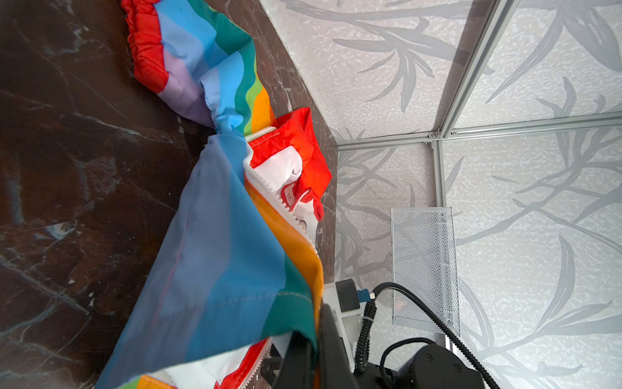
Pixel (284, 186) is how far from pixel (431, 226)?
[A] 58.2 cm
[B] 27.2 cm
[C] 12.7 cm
[A] 58.2 cm
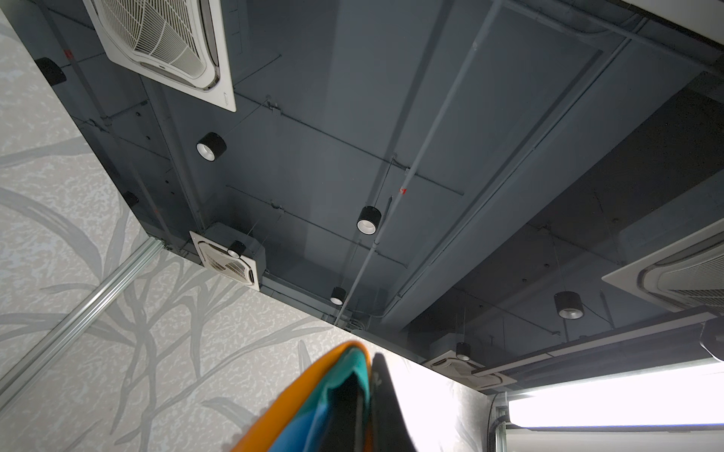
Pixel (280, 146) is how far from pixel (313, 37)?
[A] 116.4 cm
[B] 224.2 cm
[A] 116.4 cm
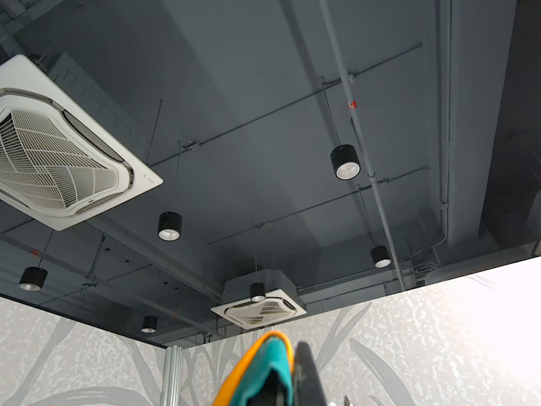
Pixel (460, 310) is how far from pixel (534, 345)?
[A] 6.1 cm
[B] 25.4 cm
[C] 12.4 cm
[C] 12.4 cm
